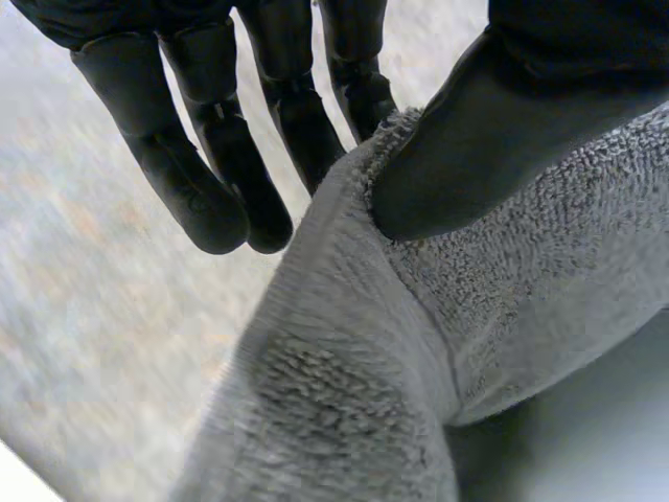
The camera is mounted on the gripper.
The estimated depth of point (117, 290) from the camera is 59 centimeters.
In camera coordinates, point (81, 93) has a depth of 59 centimeters.
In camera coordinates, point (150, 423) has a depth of 60 centimeters.
